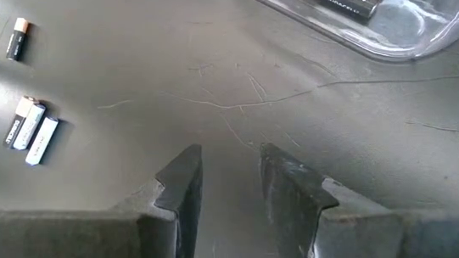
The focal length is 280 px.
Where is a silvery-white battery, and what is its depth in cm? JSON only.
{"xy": [49, 124], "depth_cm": 23.1}
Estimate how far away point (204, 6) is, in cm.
19.6
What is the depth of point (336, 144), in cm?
14.3
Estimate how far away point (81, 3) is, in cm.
25.7
